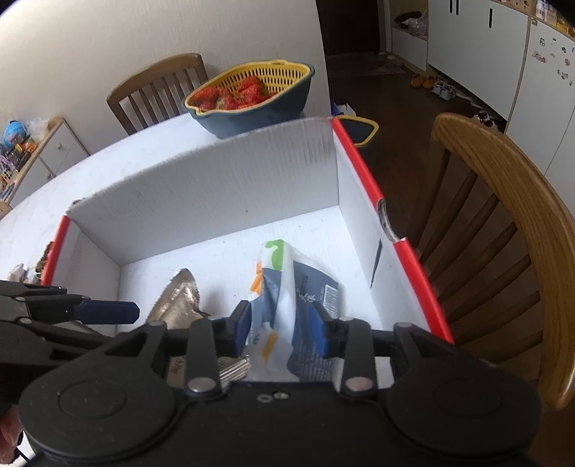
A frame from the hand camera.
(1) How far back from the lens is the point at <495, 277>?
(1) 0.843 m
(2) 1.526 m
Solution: 1
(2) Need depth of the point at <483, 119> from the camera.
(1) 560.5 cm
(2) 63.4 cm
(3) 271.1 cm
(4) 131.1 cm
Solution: 4
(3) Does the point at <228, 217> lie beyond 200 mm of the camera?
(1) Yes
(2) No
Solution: 1
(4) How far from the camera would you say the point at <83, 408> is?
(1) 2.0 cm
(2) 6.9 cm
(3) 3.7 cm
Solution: 3
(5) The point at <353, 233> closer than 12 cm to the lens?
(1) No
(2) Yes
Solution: 1
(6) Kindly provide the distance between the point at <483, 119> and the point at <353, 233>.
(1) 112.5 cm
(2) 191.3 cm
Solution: 2
